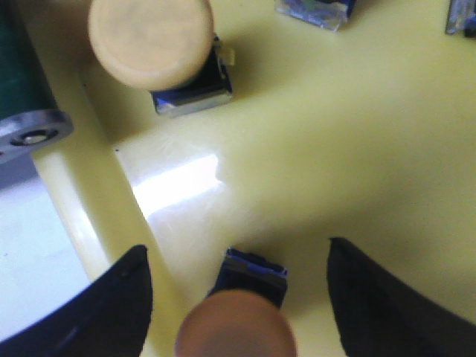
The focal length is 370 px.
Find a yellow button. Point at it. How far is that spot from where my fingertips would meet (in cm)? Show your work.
Where the fingertips would meet: pixel (245, 270), depth ≈ 11.7 cm
Yellow button: pixel (152, 44), depth ≈ 11.2 cm
Ahead = object depth − fingertip depth = 11.2 − 11.7 = -0.5 cm
Right of the fingertips ≈ -2.8 cm
Down from the fingertips ≈ -7.0 cm
Straight-line distance = √(ahead² + right² + down²) = √((-0.5)² + (-2.8)² + (-7.0)²) = 7.6 cm
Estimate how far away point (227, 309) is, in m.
0.113
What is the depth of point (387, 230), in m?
0.183
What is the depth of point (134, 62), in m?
0.112
